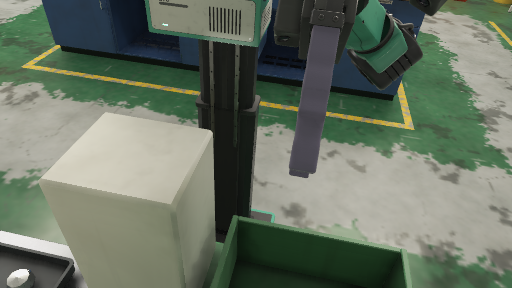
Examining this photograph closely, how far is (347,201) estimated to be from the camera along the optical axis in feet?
6.516

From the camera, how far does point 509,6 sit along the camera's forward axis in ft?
17.201

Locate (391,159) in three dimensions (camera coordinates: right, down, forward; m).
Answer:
(0.894, 0.102, 2.298)

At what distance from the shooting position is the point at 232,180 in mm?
1273

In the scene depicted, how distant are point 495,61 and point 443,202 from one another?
2.451 m

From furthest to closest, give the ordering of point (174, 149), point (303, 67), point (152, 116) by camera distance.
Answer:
point (303, 67), point (152, 116), point (174, 149)

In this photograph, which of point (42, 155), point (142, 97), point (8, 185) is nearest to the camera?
point (8, 185)

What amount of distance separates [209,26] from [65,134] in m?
1.959

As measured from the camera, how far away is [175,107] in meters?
2.623

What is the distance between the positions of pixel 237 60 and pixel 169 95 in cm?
189.5

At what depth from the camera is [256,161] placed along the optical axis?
86.81 inches

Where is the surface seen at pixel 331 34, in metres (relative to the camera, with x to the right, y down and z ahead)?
(0.051, -0.073, 0.233)

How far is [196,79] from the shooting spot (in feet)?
9.746

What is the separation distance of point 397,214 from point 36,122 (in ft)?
7.847

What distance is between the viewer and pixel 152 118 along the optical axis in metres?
2.497

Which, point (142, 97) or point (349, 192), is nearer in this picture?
point (349, 192)

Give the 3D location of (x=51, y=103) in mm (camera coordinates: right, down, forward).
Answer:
(-1508, -299, 2568)

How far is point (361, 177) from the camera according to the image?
2.147 m

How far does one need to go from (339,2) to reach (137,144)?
403mm

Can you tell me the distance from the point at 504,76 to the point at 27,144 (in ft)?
13.366

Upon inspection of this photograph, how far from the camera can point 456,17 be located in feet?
15.375

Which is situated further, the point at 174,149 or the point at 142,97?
the point at 142,97

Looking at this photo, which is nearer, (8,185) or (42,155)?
(8,185)
